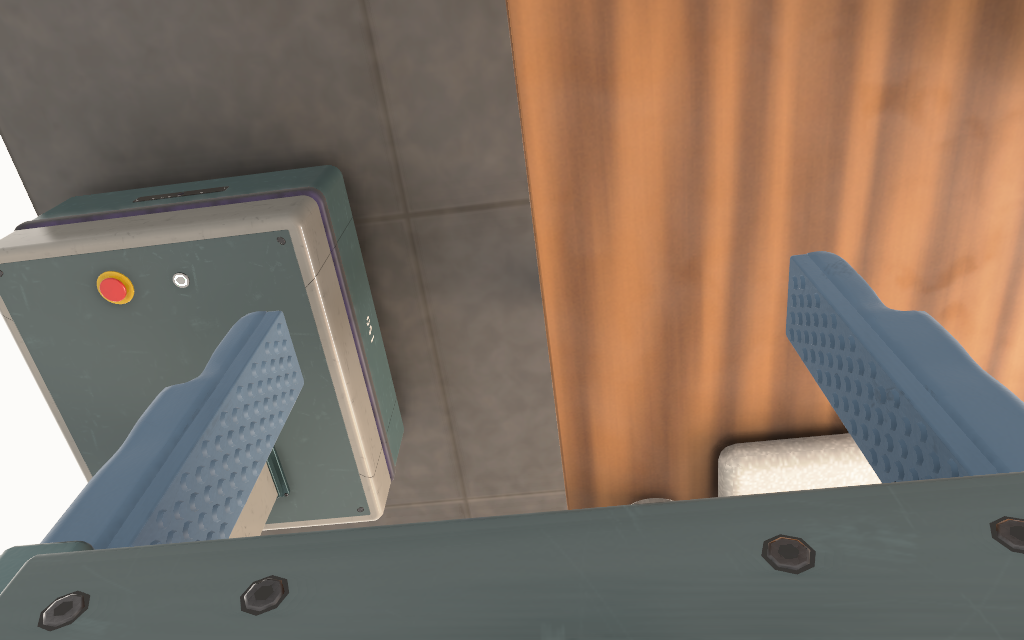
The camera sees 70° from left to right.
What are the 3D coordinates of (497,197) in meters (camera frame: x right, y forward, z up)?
(-0.023, 1.159, 0.195)

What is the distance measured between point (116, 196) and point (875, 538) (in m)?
1.226

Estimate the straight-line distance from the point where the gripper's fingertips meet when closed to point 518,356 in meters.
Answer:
1.135

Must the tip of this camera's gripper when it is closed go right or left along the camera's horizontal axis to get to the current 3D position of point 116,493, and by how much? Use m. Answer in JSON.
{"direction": "left", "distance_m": 0.064}

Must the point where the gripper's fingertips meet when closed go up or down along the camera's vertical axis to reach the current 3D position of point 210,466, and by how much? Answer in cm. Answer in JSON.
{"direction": "down", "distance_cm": 2.4}

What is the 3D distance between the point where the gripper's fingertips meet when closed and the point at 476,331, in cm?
111.3

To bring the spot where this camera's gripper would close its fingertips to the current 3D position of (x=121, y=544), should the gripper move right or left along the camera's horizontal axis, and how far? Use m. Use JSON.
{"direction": "left", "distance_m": 0.059}

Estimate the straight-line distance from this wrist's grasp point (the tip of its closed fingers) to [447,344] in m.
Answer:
1.131

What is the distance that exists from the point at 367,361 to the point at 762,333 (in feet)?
2.635

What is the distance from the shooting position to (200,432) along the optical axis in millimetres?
123

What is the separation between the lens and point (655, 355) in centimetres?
42.2

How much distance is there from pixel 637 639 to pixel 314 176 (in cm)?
106.0

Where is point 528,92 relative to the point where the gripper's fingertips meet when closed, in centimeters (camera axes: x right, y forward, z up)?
(0.3, 19.0, 11.1)

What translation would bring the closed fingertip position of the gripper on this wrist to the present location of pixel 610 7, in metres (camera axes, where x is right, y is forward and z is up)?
(0.040, 0.172, 0.144)

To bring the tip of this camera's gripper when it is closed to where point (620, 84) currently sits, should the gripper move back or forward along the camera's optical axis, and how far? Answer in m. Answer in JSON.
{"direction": "forward", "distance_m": 0.188}

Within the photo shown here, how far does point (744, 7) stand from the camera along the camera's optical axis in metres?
0.334

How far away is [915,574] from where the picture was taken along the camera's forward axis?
64 mm

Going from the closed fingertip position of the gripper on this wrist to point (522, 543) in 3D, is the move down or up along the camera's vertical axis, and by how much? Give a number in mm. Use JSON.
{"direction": "down", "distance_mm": 22}

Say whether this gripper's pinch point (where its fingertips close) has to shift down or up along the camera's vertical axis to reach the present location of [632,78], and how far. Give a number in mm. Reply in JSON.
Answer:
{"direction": "up", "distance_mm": 117}

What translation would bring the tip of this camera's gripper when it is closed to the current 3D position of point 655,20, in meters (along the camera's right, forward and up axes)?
(0.061, 0.174, 0.139)
